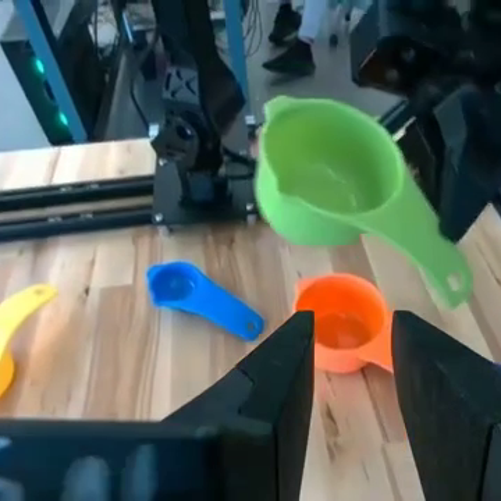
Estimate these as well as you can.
> Approach-axis distance from fingertips to the orange cup at x=341, y=320, please.
Approx. 30.9 cm.
